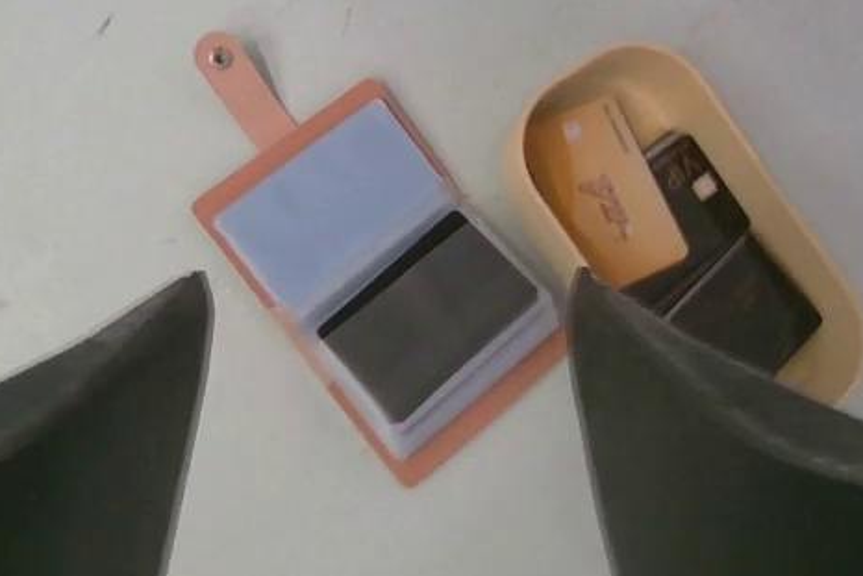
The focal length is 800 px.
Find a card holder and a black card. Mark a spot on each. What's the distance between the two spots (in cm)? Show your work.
Card holder: at (402, 297), depth ≈ 34.8 cm
Black card: at (450, 295), depth ≈ 35.0 cm
Gap across the image ≈ 2.1 cm
Depth gap = 35.0 − 34.8 = 0.2 cm
Total distance = √(gap across the image² + depth gap²) = √(2.1² + 0.2²) = 2.1 cm
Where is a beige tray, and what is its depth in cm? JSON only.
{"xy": [636, 73], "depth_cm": 38.4}
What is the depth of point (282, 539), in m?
0.340
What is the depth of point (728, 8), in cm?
42.5
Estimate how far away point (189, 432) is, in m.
0.137
